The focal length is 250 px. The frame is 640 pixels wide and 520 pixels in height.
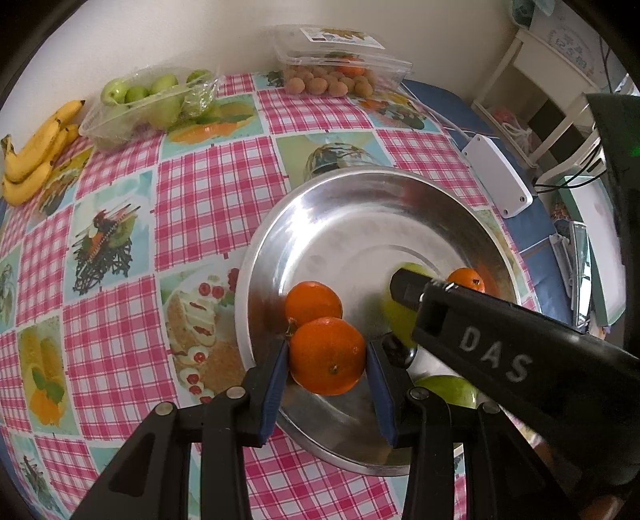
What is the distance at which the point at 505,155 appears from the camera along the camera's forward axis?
0.32 meters

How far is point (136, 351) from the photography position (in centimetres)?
13.7

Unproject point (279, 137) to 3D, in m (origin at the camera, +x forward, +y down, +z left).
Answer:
(0.216, -0.146, 0.045)

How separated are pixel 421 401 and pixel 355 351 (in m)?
0.04

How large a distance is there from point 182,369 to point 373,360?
0.420ft

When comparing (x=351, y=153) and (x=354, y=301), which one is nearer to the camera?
(x=354, y=301)

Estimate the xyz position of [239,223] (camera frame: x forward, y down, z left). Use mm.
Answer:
(182, -46, 67)

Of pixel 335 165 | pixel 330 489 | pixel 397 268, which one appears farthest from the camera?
pixel 335 165

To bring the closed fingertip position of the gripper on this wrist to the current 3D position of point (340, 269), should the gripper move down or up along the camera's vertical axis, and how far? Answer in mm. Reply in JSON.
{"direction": "up", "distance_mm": 43}

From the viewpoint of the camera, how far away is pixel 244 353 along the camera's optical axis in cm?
12.4

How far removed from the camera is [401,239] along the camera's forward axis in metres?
0.20

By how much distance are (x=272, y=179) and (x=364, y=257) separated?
105 mm

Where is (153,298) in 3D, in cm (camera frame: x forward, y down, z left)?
(15.1, 1.3, 12.7)

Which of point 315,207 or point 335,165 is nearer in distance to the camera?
point 315,207

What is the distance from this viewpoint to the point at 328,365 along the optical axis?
0.10 meters

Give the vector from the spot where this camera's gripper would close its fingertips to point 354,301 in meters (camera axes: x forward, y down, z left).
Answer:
(0.047, -0.020, -0.022)

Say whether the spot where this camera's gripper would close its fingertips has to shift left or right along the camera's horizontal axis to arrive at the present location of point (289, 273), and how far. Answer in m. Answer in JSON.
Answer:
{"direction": "left", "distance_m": 0.024}

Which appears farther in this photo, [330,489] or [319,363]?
[330,489]

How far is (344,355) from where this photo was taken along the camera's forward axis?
107 mm

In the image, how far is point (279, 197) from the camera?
19.6cm

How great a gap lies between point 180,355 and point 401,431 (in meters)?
0.15

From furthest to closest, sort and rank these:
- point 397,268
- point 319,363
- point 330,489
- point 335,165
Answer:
1. point 335,165
2. point 397,268
3. point 330,489
4. point 319,363

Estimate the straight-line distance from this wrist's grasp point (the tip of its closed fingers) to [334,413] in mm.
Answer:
56

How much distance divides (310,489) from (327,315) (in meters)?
0.13

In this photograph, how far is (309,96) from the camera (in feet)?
0.85

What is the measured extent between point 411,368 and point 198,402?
154 mm

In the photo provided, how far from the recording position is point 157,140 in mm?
194
